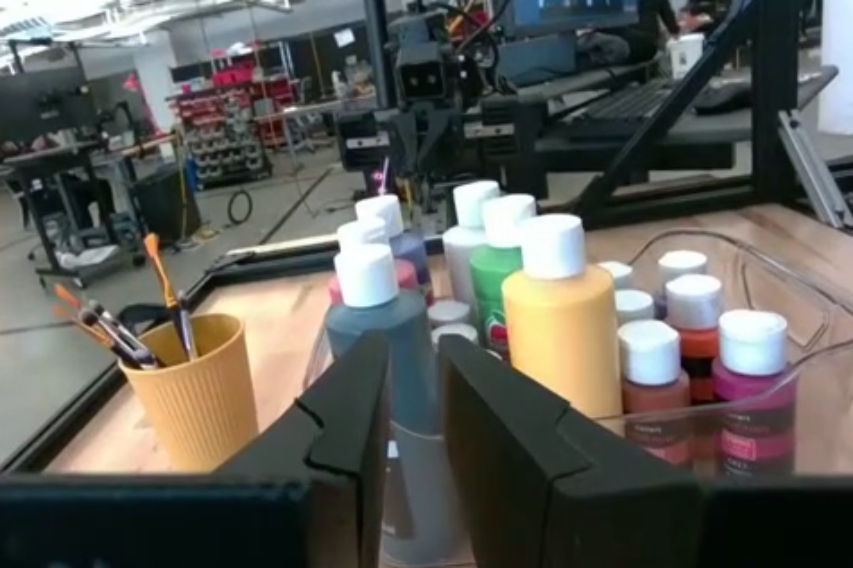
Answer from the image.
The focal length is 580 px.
### How far in front of the end effector tip, along its axis, is the cup at (198, 395)?
A) 49 mm
B) 471 mm
C) 104 mm
D) 222 mm
D) 222 mm

### Horizontal and vertical move so the jaws point at the cup at (198, 395)?
A) 115 mm left, 156 mm down
B) 115 mm right, 156 mm up
C) 115 mm right, 156 mm down
D) 115 mm left, 156 mm up
A) 115 mm left, 156 mm down

